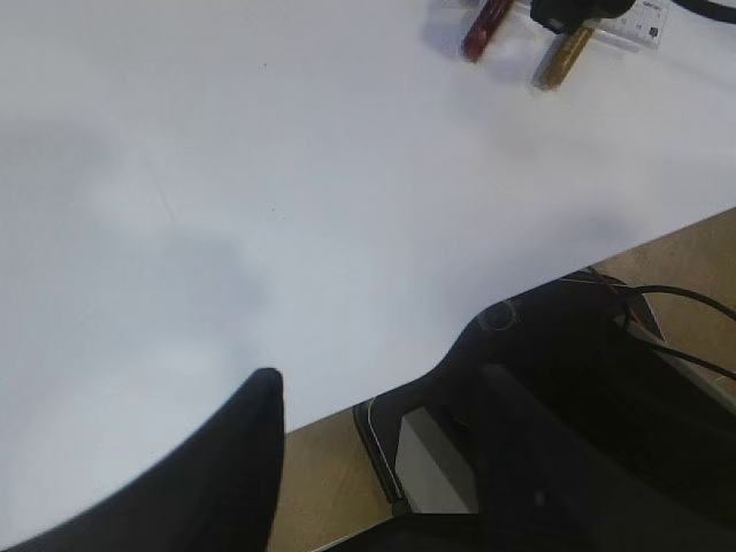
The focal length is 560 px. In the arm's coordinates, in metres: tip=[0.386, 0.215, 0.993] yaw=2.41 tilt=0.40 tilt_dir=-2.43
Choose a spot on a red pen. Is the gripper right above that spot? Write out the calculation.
Red pen: at (485, 24)
Going straight down, the gripper lands at: (354, 320)
Gap right in the image ≈ 0.079 m
Gap up in the image ≈ 0.183 m
Image right, in the arm's axes = (cos(yaw), sin(yaw)) = (cos(2.41), sin(2.41)) = (-0.744, 0.668)
Image up, in the arm's axes = (-sin(yaw), cos(yaw)) = (-0.668, -0.744)
Move = gap right × image right + gap up × image up = 0.079 × (-0.744, 0.668) + 0.183 × (-0.668, -0.744) = (-0.181, -0.083) m
Target = tip + move = (0.386, 0.215) + (-0.181, -0.083) = (0.205, 0.132) m
Length of the move = √((-0.181)² + (-0.083)²) = 0.199 m
Lined up (within 0.02 m)? 0.199 ≥ 0.02, so no
